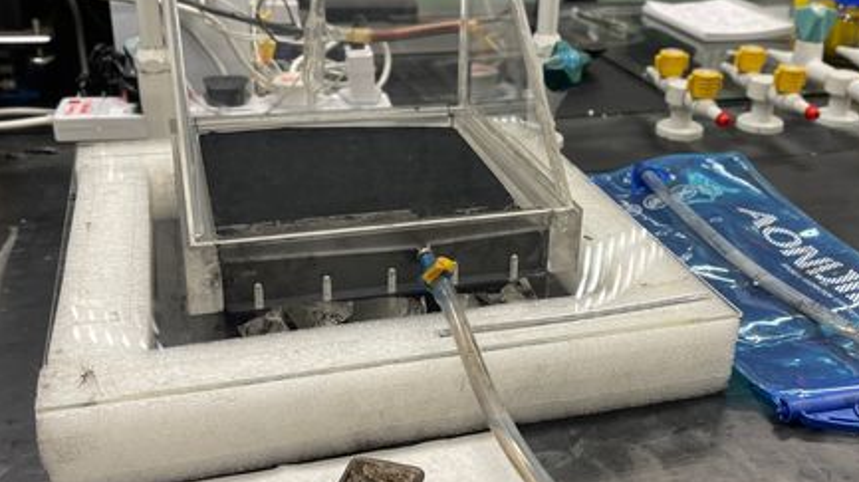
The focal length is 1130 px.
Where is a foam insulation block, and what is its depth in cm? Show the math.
Position in the image: (352, 363)
Edges: (42, 369), (733, 334)
Size in the image = √((733 - 42)² + (369 - 334)²) = 692 px
Real size ≈ 35.4 cm
Distance = focal length · real size / size in the image = 1130 · 35.4 / 692 = 57.8 cm
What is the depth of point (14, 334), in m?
0.684
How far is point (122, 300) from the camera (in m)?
0.605
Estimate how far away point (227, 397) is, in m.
0.541
